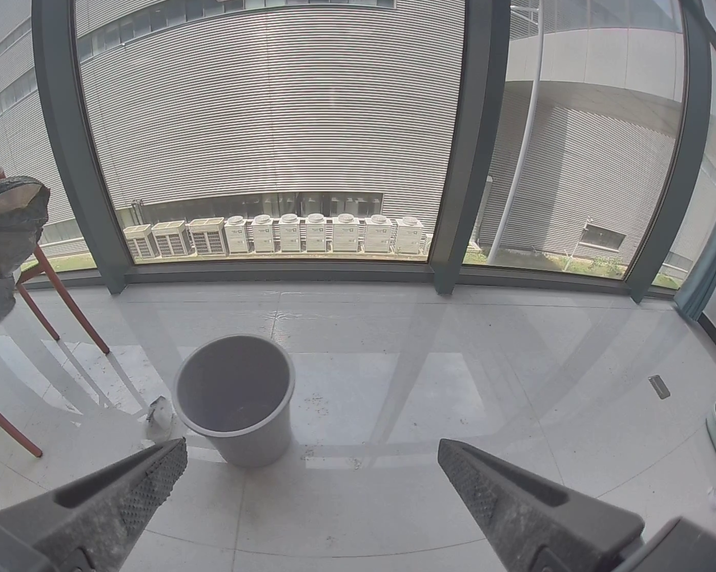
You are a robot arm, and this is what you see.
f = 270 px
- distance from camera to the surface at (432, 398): 66.5 centimeters.
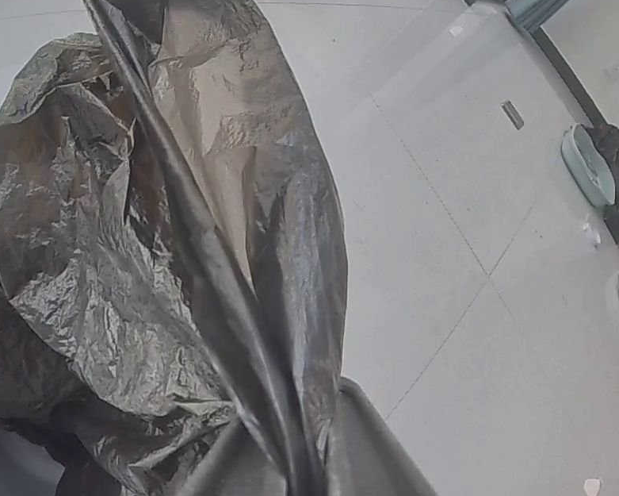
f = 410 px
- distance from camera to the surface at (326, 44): 87.7 centimeters.
